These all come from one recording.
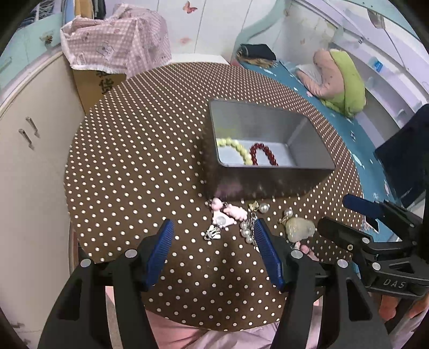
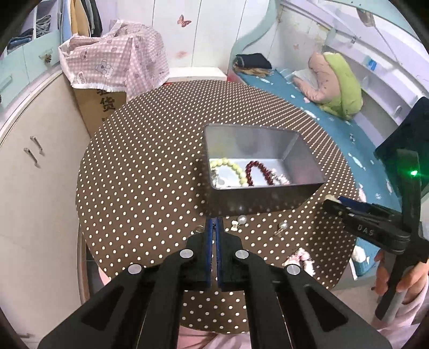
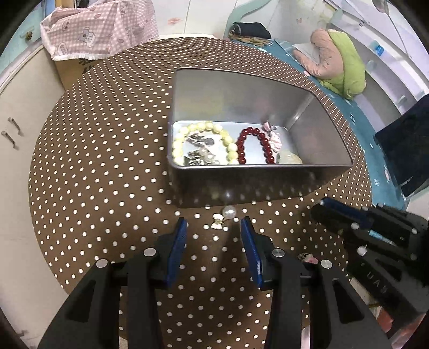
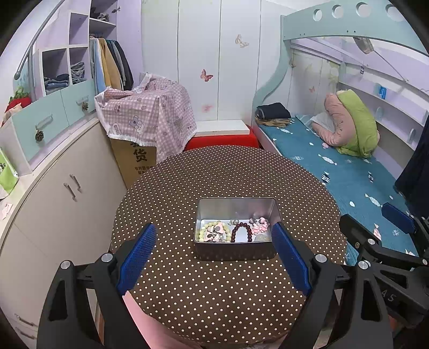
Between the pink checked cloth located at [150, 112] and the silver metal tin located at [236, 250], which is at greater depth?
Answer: The pink checked cloth is more distant.
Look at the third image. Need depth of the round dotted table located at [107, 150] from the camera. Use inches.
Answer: Somewhere near 5.6 in.
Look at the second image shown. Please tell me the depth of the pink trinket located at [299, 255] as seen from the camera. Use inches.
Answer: It's 7.0 in away.
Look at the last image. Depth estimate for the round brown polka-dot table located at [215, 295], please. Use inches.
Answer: Around 8.7 in.
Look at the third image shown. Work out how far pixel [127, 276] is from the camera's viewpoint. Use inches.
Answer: Depth: 2.4 in.
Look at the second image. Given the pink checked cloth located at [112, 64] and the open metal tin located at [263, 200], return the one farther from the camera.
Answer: My answer is the pink checked cloth.
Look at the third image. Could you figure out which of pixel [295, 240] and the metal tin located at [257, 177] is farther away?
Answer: Pixel [295, 240] is the farther one.
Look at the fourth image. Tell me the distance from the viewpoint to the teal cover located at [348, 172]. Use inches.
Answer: That's 37.2 in.
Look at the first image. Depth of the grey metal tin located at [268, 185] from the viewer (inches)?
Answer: 6.5 in from the camera.
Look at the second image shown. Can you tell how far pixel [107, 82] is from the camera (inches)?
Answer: Looks like 24.5 in.
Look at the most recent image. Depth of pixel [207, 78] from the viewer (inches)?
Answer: Close to 56.3 in.
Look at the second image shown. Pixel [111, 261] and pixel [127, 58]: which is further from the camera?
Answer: Probably pixel [127, 58].
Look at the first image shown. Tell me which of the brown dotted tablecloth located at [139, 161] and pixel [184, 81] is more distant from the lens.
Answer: Pixel [184, 81] is further away.
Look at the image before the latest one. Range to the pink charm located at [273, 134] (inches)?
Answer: The pink charm located at [273, 134] sits about 7.1 in away.
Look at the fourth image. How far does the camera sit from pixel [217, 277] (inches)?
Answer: Close to 9.7 in.
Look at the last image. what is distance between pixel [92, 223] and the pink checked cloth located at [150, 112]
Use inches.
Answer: Roughly 29.5 in.
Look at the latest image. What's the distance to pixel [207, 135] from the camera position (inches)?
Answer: Somewhere near 59.0 in.
